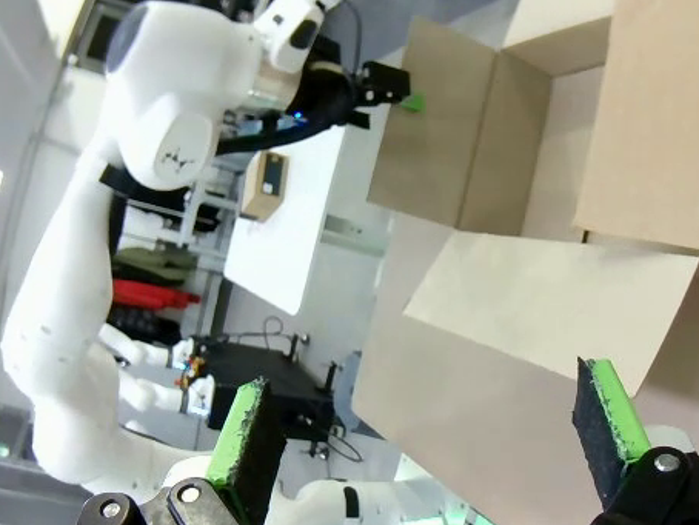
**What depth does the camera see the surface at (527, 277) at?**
53.8 centimetres.

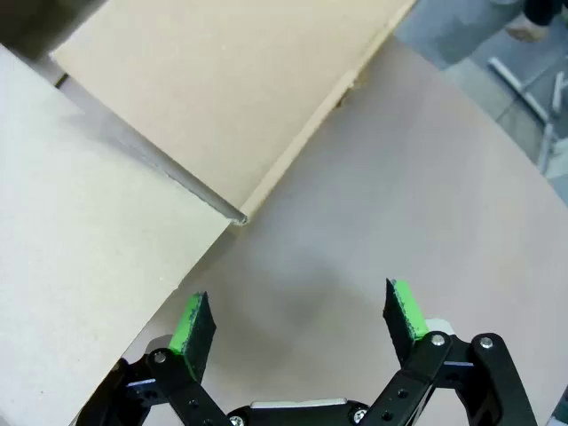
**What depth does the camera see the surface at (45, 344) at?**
8.7 centimetres.

